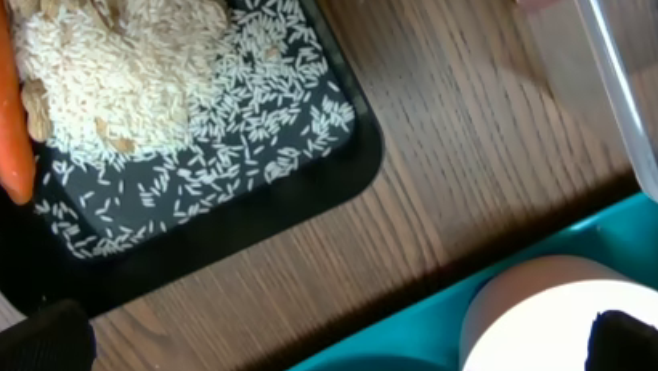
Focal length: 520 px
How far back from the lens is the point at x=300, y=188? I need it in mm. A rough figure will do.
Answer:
259
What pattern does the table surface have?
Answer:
Brown wood grain
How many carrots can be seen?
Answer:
One
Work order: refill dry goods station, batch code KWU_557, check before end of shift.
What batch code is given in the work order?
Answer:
KWU_557
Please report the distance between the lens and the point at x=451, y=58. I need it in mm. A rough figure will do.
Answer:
245
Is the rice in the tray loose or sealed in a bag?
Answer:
Loose
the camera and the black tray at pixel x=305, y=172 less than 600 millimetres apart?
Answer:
Yes.
